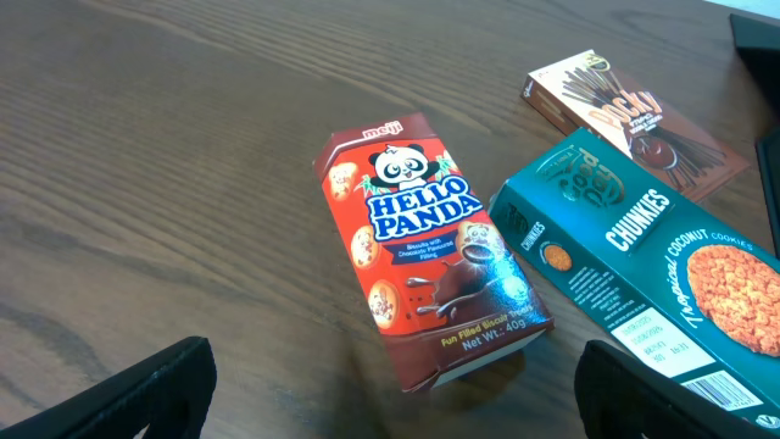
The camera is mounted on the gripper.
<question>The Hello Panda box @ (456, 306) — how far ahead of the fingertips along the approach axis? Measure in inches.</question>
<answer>2.6</answer>
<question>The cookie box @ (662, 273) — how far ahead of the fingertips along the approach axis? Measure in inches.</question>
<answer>3.5</answer>
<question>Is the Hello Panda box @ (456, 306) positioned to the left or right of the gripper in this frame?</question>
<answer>right</answer>
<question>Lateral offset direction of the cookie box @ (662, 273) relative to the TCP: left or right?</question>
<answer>right</answer>
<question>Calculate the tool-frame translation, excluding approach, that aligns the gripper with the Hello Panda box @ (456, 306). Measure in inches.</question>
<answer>1.1 to the right and 1.5 down</answer>
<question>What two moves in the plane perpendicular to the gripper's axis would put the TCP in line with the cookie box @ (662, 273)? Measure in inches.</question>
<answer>5.2 to the right and 1.4 down</answer>
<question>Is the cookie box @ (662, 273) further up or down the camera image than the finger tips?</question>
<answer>up</answer>
